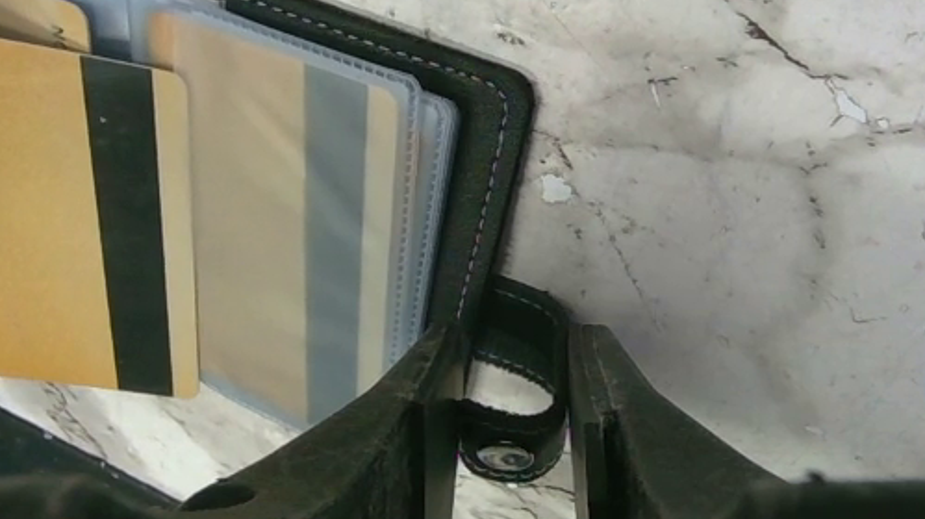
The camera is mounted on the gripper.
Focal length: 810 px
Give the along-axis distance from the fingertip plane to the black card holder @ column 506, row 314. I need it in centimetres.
0.6 cm.
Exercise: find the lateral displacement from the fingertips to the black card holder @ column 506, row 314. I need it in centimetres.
Left 0.2 cm.
